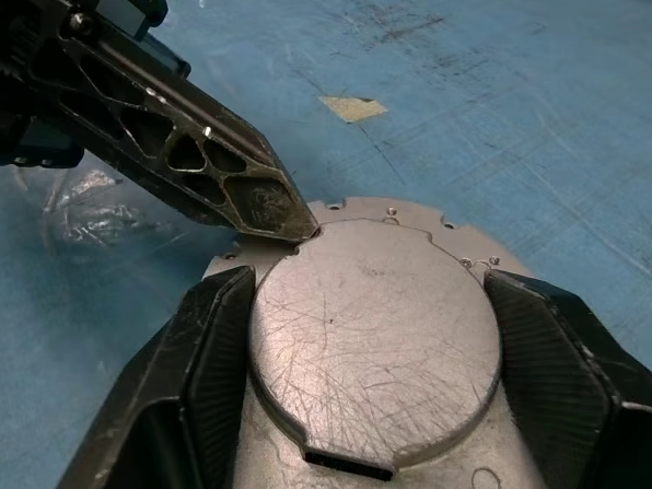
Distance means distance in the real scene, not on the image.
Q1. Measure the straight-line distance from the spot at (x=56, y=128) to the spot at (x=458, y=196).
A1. I'd say 14.6 cm.

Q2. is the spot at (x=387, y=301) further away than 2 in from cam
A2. yep

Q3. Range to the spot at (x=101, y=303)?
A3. About 14.4 cm from the camera.

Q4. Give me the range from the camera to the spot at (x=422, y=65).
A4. Somewhere near 25.0 cm.

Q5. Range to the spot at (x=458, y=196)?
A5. It's 18.3 cm away.

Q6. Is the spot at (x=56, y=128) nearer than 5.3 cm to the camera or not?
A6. nope

